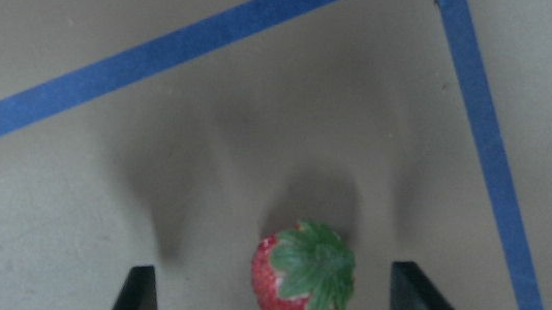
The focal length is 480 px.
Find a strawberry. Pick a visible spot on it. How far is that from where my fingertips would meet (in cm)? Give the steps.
Where the fingertips would meet: at (271, 282), depth ≈ 16.0 cm
Strawberry: at (303, 264), depth ≈ 13.9 cm
Ahead = object depth − fingertip depth = 13.9 − 16.0 = -2.1 cm
Right of the fingertips ≈ 0.8 cm
Down from the fingertips ≈ -1.3 cm
Straight-line distance = √(ahead² + right² + down²) = √((-2.1)² + 0.8² + (-1.3)²) = 2.6 cm
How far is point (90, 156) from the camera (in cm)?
15.4
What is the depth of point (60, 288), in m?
0.161
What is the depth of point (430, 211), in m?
0.174
